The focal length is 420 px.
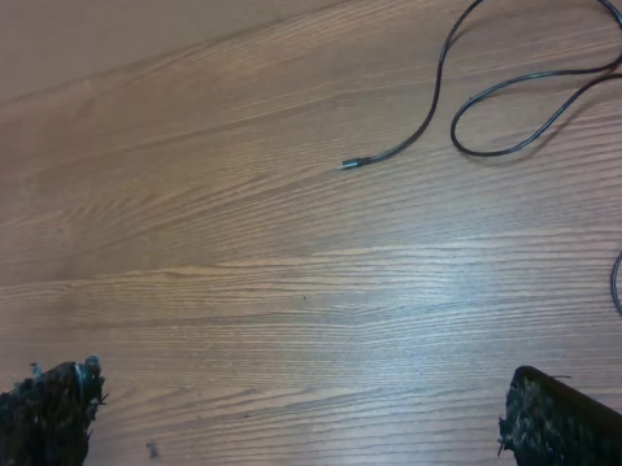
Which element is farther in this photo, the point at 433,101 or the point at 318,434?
the point at 433,101

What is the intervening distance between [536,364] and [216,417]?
1.239 feet

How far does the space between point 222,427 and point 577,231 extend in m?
0.470

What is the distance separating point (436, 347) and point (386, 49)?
398 mm

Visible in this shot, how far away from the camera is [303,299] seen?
531 mm

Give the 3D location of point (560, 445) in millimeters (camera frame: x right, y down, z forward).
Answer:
(47, 40, 79)

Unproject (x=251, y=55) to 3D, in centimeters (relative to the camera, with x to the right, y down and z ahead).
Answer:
(-9.4, -27.9, 65.7)

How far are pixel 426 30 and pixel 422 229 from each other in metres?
0.278

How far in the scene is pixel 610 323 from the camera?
42.2 centimetres

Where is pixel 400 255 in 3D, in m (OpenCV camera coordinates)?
(0.107, 0.026, 0.506)

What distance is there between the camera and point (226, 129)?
0.636 meters

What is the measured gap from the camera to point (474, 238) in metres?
0.483

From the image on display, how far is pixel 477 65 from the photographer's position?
533 mm

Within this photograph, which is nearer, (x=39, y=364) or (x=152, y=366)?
(x=152, y=366)

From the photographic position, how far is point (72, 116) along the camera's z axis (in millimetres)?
758

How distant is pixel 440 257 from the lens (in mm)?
490

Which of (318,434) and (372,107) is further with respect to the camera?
(372,107)

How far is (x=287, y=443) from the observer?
49.3 centimetres

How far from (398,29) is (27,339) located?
733 millimetres

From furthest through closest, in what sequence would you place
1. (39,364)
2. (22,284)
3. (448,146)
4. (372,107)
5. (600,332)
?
(22,284)
(39,364)
(372,107)
(448,146)
(600,332)

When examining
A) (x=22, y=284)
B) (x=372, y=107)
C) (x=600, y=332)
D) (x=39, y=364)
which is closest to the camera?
(x=600, y=332)

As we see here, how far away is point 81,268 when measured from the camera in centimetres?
66.1

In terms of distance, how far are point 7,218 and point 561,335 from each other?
0.874m
